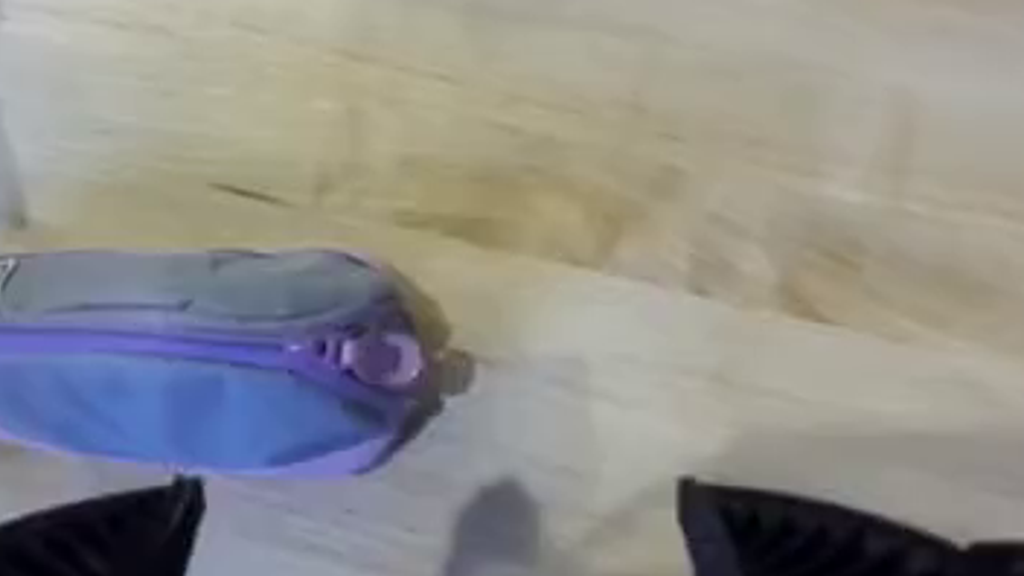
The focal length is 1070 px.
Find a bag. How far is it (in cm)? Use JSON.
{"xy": [225, 359], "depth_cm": 33.8}
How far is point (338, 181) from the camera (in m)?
0.435
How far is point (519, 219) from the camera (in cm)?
41.9
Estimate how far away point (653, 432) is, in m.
0.402
